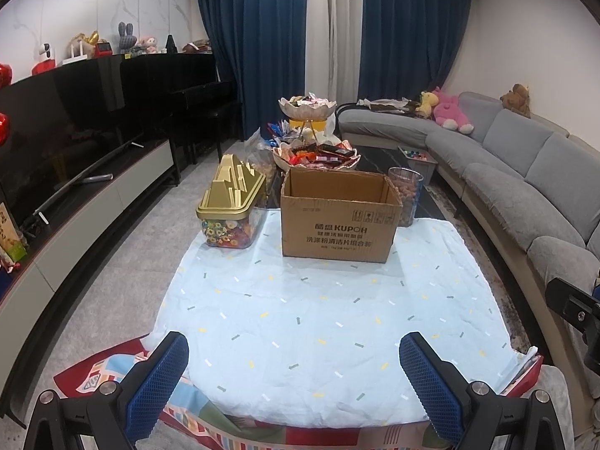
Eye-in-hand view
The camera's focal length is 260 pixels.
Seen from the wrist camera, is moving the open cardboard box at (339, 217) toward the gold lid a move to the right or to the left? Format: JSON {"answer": "left"}
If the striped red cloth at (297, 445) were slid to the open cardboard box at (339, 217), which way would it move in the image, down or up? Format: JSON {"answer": "up"}
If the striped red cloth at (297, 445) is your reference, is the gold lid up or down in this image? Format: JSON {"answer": "up"}
